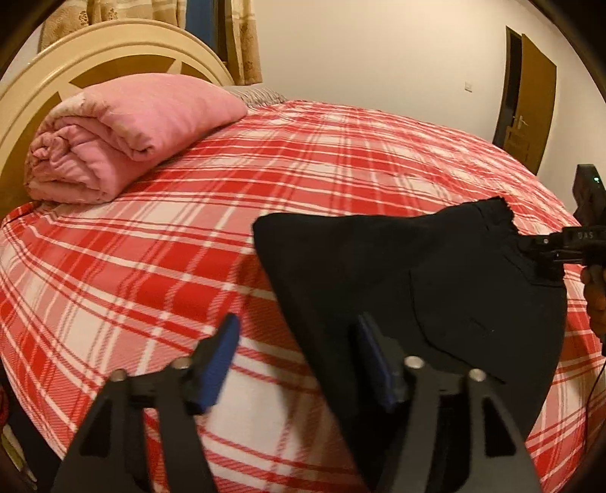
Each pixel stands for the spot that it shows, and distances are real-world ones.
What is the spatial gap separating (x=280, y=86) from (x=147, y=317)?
214.3 cm

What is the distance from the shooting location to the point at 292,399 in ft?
0.369

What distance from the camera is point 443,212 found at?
7.01 inches

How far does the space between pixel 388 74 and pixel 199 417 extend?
7.600 ft

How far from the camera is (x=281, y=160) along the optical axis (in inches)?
13.90

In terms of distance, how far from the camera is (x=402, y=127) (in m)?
0.682

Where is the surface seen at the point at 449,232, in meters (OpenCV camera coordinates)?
(0.126, -0.021, 0.159)

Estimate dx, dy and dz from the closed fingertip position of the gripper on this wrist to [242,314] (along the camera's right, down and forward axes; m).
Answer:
(-0.035, 0.003, 0.019)

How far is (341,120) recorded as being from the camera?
661 mm

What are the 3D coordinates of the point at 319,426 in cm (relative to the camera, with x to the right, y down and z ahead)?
(1.3, 9.1, 10.2)

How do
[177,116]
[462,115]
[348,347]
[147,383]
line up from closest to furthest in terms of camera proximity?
[147,383], [348,347], [177,116], [462,115]

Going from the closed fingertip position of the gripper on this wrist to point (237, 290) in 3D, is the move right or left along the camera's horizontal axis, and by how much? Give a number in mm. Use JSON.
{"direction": "left", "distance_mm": 42}

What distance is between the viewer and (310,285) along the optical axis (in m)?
0.125

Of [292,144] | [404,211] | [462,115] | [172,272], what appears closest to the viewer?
[172,272]

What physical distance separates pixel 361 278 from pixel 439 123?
2381mm

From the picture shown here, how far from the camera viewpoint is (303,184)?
0.290 metres

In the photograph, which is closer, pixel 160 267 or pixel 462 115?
pixel 160 267

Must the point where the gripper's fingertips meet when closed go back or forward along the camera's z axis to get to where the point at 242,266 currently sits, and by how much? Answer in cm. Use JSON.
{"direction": "forward", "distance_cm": 5.1}

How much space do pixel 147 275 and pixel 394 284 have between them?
0.627ft

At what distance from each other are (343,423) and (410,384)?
3.6 centimetres

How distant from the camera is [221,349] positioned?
3.52 inches

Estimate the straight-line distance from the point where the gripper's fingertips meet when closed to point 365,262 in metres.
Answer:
0.054

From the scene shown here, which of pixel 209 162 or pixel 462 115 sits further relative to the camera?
pixel 462 115

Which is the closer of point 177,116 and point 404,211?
point 404,211

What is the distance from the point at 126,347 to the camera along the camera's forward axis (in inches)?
4.98

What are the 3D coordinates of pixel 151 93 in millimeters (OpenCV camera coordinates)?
(-249, -285, 264)
